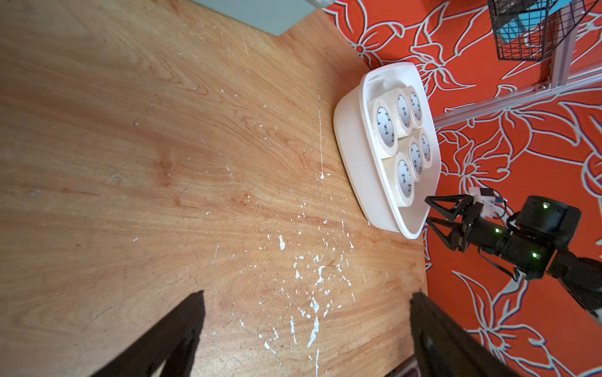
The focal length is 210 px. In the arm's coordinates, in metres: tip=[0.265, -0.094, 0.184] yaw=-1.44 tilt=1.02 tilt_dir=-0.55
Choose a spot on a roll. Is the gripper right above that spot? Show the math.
Roll: at (396, 165)
Going straight down, the gripper lands at: (182, 270)
Error right in the image ~ 0.342 m
Error up in the image ~ 0.164 m
Image right, in the arm's axes = (cos(yaw), sin(yaw)) = (cos(-1.44), sin(-1.44)) = (0.130, -0.991)
Image up, in the arm's axes = (-sin(yaw), cos(yaw)) = (0.991, 0.130)
Move = error right * image right + error up * image up = 0.342 * (0.130, -0.991) + 0.164 * (0.991, 0.130) = (0.207, -0.318) m
New position = tip + move = (0.265, -0.094) + (0.207, -0.318) = (0.472, -0.412) m
Length of the move = sqrt(0.207**2 + (-0.318)**2) = 0.379 m
Lined up (within 0.02 m)? 0.379 >= 0.02, so no
